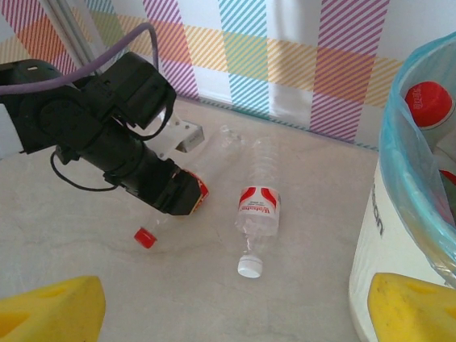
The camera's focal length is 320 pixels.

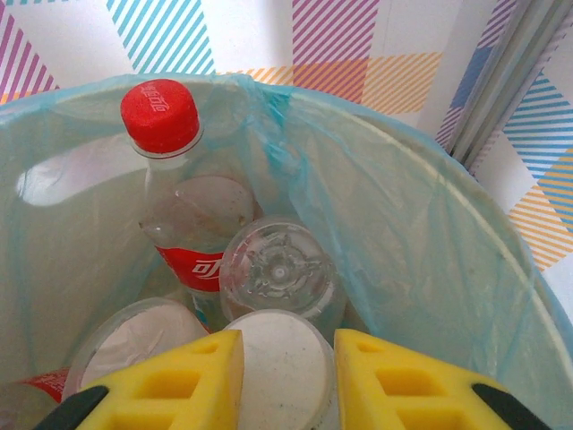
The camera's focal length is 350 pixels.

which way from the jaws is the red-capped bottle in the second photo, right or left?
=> Left
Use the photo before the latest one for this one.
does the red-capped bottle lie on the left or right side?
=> Left
